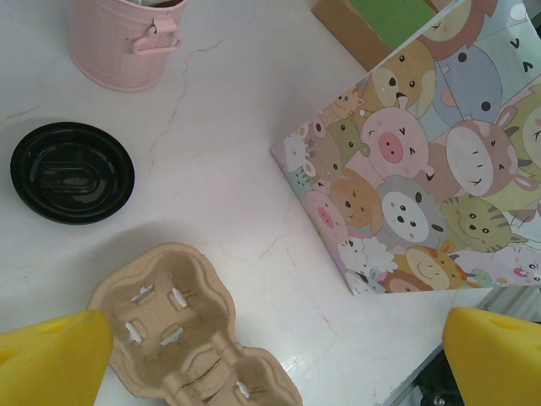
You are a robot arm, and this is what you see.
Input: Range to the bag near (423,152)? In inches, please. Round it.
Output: 10 in
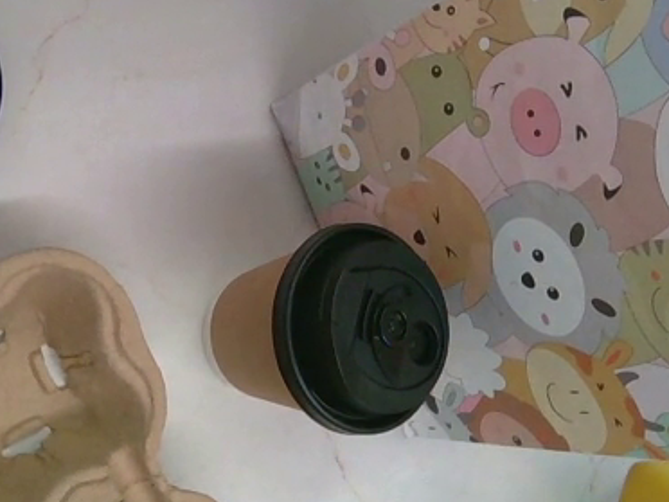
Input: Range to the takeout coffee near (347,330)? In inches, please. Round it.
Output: 11 in
